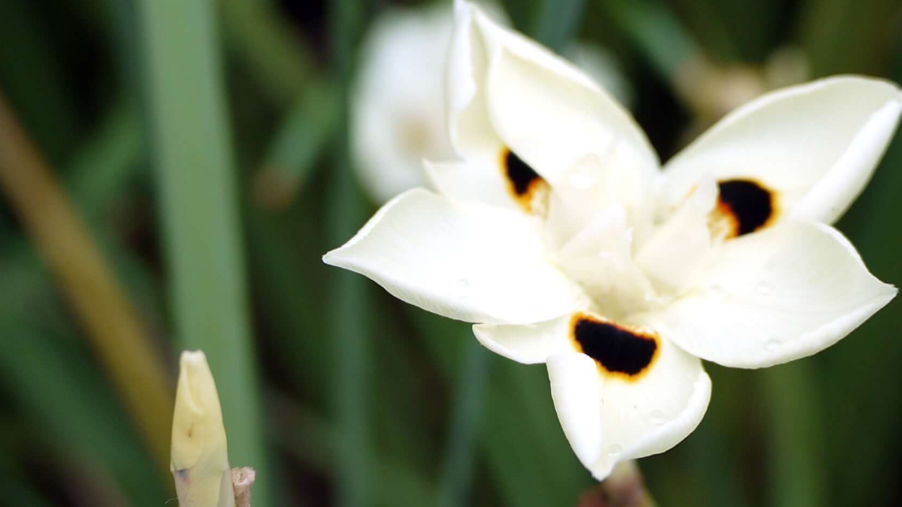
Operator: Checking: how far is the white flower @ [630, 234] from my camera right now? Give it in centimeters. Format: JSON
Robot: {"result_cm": 13.7}
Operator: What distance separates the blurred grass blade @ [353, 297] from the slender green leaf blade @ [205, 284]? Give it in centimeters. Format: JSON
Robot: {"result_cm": 2.9}
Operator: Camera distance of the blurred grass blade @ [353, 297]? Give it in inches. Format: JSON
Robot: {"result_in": 7.6}
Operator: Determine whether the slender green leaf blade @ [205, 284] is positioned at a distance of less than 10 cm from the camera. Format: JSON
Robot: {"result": false}
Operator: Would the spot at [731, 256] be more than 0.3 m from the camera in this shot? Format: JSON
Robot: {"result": false}
